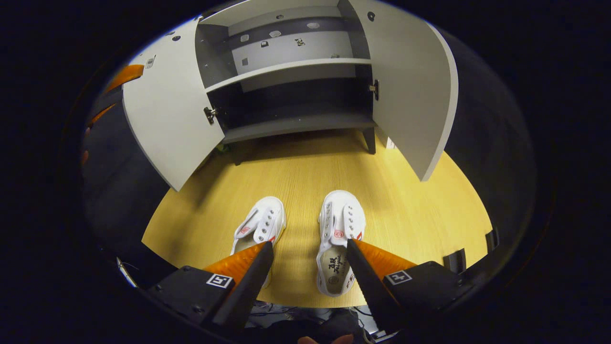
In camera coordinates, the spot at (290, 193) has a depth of 15.6 in.
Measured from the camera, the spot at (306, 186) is 16.1 in away.
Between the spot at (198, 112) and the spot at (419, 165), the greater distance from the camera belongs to the spot at (198, 112).
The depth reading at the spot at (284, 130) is 15.9 in.
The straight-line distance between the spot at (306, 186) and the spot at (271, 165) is 6.5 in.
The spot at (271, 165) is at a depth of 19.7 in.
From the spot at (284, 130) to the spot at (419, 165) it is 13.4 in.
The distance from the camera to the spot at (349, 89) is 21.5 in.
